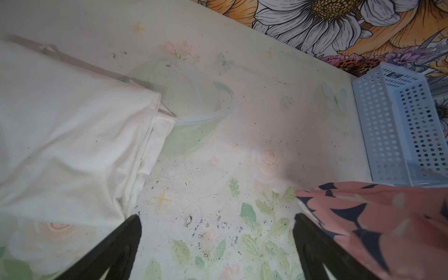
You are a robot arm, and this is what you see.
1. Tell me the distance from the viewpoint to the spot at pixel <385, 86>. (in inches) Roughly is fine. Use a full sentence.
The distance between the lens and the spot at pixel <385, 86> is 18 inches.
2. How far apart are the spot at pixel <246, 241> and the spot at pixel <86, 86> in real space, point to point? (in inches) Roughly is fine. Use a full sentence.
The actual distance between the spot at pixel <246, 241> and the spot at pixel <86, 86> is close to 15 inches.
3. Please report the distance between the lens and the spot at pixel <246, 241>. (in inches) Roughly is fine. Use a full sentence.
The distance from the camera to the spot at pixel <246, 241> is 12 inches.
